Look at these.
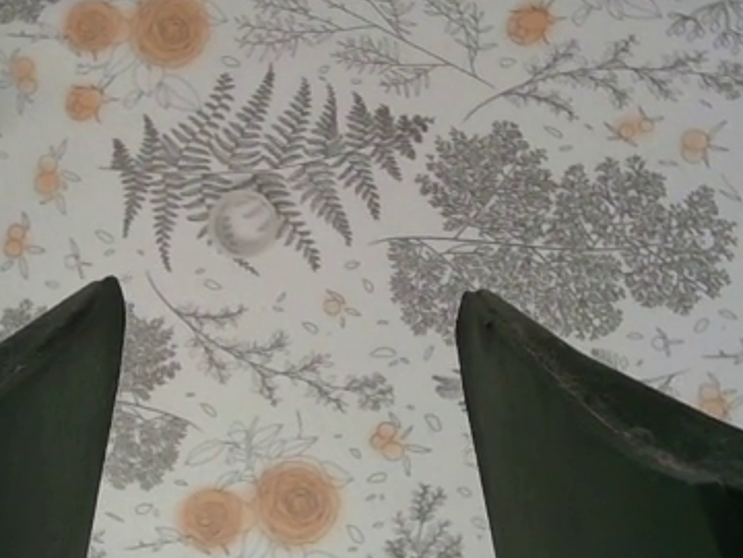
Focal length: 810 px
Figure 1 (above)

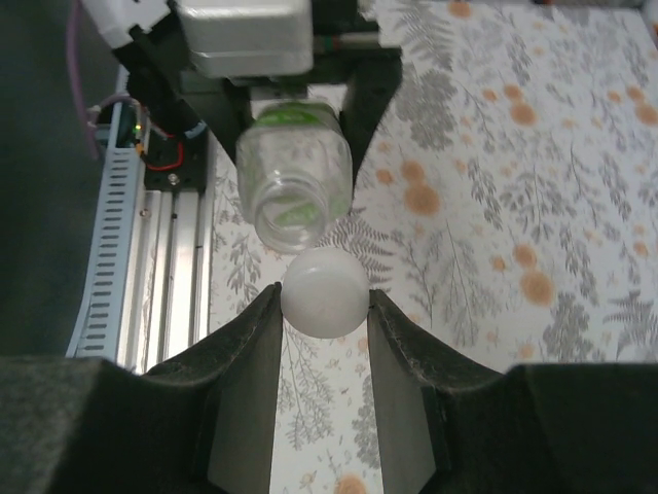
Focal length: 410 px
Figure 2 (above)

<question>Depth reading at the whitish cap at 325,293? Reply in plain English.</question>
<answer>From the viewpoint of this photo, the whitish cap at 325,293 is 13.8 cm away.</answer>
